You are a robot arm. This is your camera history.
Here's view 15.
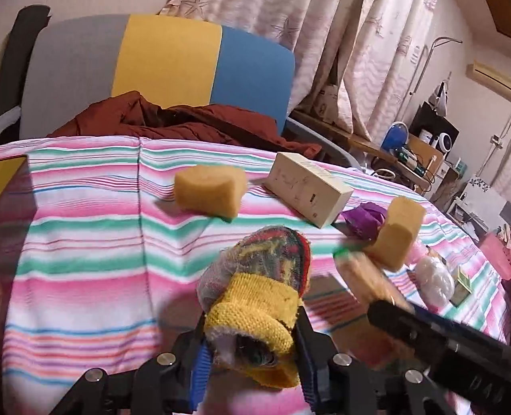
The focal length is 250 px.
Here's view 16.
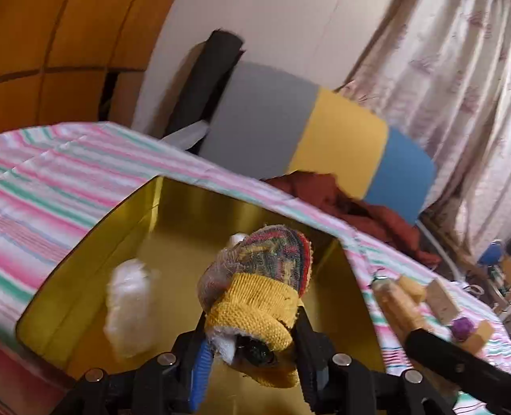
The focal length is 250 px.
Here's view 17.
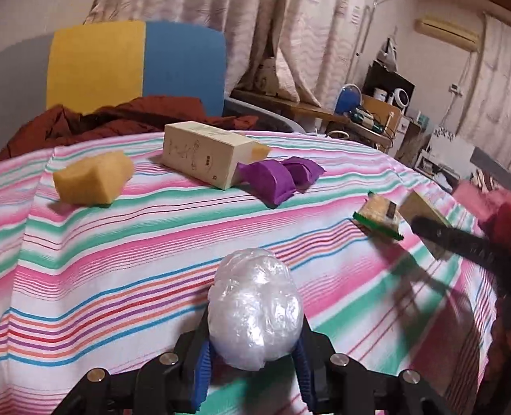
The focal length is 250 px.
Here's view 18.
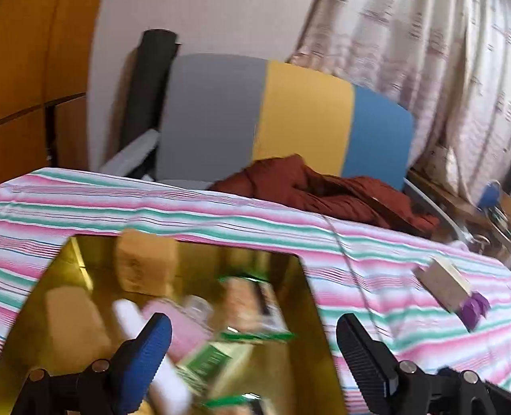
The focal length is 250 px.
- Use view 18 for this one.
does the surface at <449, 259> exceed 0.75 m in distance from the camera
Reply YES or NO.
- NO
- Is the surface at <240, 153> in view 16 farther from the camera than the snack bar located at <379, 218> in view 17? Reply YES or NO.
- YES
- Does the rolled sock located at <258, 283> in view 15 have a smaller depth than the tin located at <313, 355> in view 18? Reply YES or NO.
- YES
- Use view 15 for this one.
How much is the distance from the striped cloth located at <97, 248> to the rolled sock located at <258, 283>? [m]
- 0.131 m
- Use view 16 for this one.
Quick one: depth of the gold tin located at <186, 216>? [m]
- 0.336 m
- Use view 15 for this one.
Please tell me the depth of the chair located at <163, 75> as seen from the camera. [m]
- 0.767 m
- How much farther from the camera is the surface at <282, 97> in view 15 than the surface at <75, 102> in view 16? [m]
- 0.366 m
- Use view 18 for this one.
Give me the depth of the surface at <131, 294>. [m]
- 0.234 m
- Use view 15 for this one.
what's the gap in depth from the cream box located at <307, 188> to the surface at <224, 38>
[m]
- 0.539 m
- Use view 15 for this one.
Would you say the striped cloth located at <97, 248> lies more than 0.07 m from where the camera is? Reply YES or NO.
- YES
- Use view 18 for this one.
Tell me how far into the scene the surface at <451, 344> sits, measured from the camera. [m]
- 0.233 m
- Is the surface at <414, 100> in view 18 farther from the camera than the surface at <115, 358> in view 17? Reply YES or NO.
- YES
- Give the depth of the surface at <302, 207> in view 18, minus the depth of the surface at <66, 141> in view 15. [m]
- 0.291 m
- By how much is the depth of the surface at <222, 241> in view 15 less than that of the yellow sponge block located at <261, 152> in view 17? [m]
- 0.129 m
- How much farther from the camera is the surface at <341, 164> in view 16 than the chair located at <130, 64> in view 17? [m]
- 0.306 m
